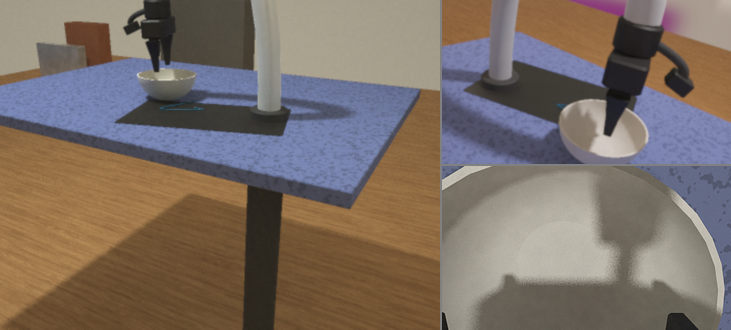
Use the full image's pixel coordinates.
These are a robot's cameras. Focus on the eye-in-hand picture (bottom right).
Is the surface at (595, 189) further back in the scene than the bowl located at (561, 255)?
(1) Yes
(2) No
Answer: 2
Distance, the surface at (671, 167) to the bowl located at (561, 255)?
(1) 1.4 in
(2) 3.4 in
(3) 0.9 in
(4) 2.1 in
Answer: 2
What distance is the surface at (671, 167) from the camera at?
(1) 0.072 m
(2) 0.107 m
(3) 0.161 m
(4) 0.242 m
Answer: 3
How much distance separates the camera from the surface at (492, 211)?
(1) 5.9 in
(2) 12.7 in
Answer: 1
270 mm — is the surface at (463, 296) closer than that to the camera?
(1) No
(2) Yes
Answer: 2
